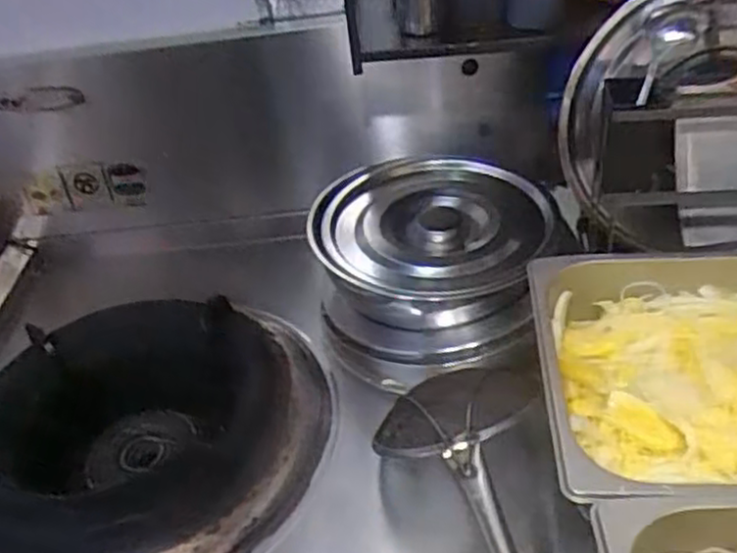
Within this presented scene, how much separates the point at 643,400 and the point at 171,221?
80.7 cm

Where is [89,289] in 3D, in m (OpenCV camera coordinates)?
(-0.432, 0.020, 1.155)

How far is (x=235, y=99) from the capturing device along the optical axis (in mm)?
1346

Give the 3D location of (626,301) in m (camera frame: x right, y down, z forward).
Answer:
(0.247, 0.024, 0.715)

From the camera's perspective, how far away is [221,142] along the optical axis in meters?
1.423

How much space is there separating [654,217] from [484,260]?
0.185 meters

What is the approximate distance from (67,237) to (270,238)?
1.002 ft

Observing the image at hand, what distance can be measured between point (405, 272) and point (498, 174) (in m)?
0.233

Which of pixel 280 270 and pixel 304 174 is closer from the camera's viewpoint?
pixel 280 270

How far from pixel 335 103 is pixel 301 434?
2.053 ft

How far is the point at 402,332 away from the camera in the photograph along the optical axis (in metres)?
0.845

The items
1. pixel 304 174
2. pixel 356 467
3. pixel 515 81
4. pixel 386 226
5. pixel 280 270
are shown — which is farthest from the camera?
pixel 304 174

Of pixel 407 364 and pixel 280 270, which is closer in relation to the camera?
pixel 407 364

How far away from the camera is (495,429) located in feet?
2.121

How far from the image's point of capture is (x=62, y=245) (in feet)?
3.710

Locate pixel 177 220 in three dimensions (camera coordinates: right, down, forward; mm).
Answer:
(-303, -90, 1186)

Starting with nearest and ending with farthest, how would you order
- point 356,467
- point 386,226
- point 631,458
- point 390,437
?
1. point 631,458
2. point 390,437
3. point 356,467
4. point 386,226

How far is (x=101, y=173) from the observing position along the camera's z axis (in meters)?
1.045

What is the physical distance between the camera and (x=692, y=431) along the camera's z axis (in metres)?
0.573

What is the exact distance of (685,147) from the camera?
0.743m

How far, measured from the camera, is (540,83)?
1010 mm

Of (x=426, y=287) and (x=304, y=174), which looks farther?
(x=304, y=174)

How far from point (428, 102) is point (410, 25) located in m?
0.254
